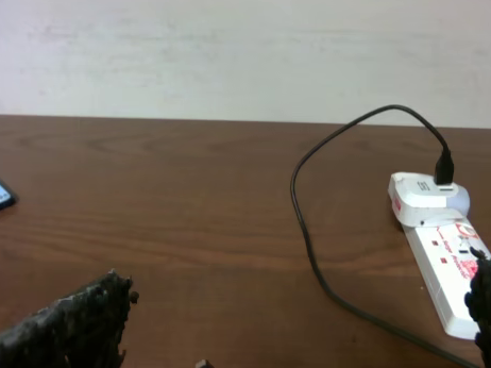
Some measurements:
Which way must you shift to be aligned with the white adapter at pixel column 430, row 206: left or right? Format: JSON -> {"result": "right"}
In the direction the fingers point, how far is the white adapter at pixel column 430, row 206 ahead of the jaws in centimeters? Format: JSON -> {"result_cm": 22}
